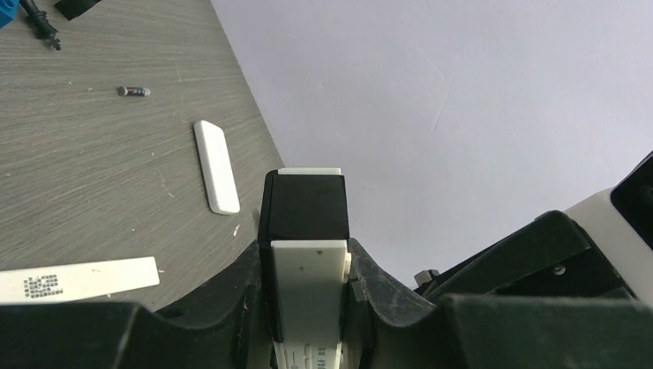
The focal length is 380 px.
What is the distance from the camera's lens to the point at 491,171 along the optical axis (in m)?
0.773

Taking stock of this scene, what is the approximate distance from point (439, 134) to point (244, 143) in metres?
0.381

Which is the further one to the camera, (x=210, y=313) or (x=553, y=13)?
(x=553, y=13)

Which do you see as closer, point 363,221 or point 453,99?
point 453,99

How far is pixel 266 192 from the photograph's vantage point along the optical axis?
105 millimetres

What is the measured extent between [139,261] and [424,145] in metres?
0.585

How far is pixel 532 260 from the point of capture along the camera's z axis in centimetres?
18.4

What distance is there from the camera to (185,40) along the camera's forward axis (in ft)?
1.952

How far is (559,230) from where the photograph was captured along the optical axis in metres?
0.185

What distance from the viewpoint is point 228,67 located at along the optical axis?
719mm

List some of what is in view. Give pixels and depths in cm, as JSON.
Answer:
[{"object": "small white oblong cover", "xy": [216, 166], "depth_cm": 52.0}, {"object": "white printed strip", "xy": [71, 281], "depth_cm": 28.9}]

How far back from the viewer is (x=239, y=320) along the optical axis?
7.1 cm

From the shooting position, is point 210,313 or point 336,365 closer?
point 210,313

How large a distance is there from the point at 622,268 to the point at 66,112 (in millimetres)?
429

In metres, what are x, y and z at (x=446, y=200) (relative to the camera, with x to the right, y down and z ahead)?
(0.247, 0.033, 0.800)

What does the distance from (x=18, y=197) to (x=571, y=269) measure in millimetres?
361

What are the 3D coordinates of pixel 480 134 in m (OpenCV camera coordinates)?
(0.300, -0.098, 0.757)

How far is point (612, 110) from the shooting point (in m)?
0.708
